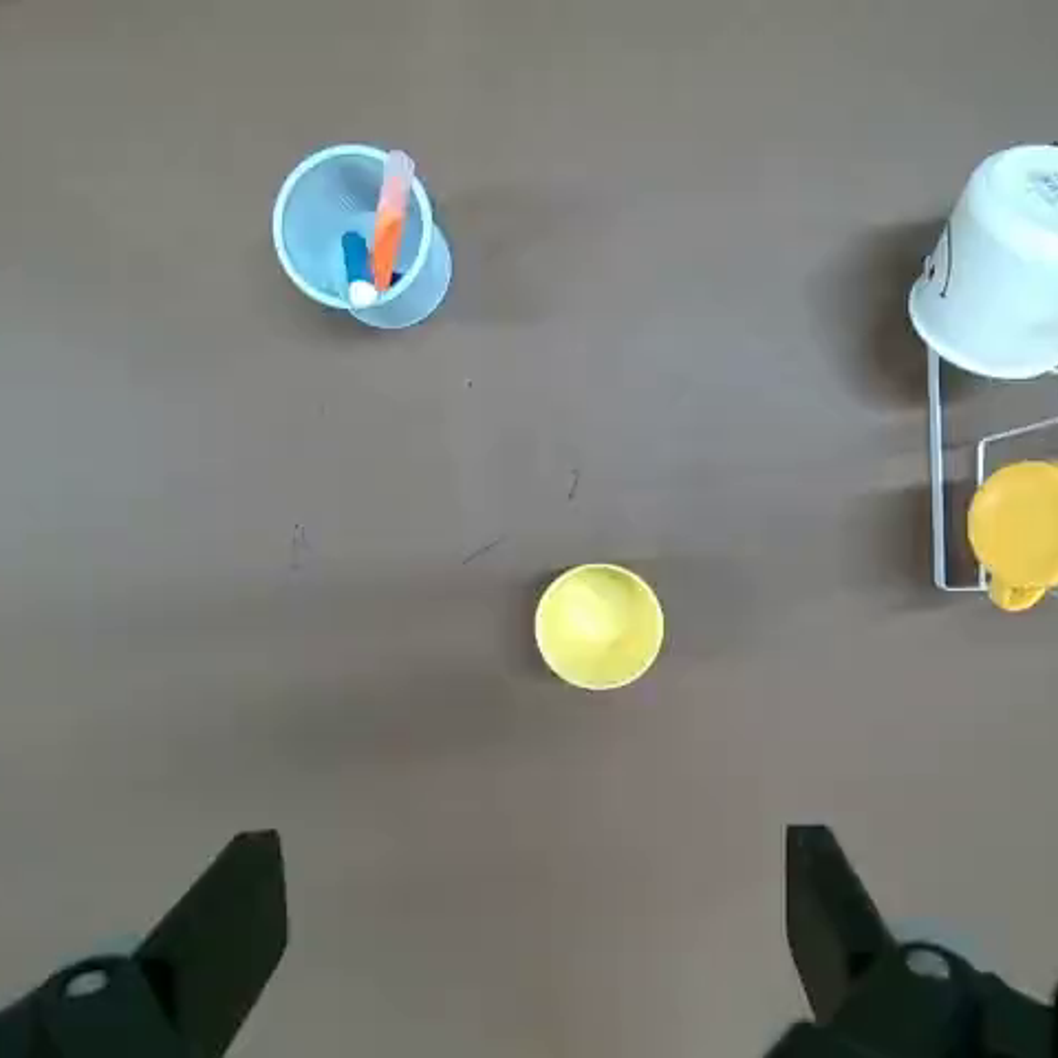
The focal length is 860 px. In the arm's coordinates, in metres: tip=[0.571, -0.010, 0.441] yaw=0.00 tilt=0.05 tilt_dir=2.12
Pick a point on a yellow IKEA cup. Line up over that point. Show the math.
Yellow IKEA cup: at (598, 629)
Spot straight below the gripper: (594, 573)
Offset right in the image ~ 0.003 m
Offset up in the image ~ -0.039 m
Image right, in the arm's axes = (cos(yaw), sin(yaw)) = (cos(0.00), sin(0.00)) = (1.000, 0.000)
Image up, in the arm's axes = (-sin(yaw), cos(yaw)) = (0.000, 1.000)
Move = offset right * image right + offset up * image up = 0.003 * (1.000, 0.000) + (-0.039) * (0.000, 1.000) = (0.003, -0.039) m
New position = tip + move = (0.571, -0.010) + (0.003, -0.039) = (0.574, -0.049) m
Length of the move = sqrt(0.003**2 + (-0.039)**2) = 0.039 m
Lined up to begin with (within 0.02 m)? 0.039 >= 0.02, so no
